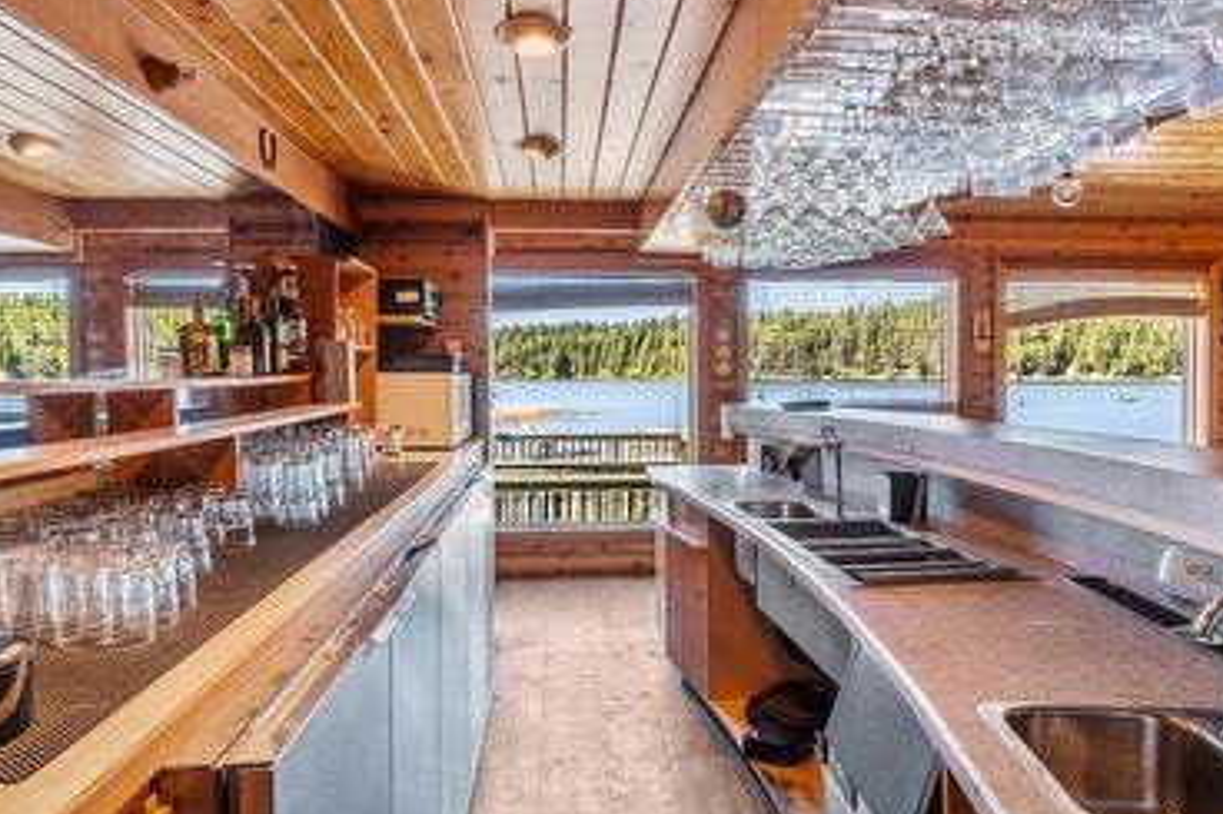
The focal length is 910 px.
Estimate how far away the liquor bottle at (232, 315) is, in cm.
312.1
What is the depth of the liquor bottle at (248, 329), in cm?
320.7
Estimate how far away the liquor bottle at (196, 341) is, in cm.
279.7
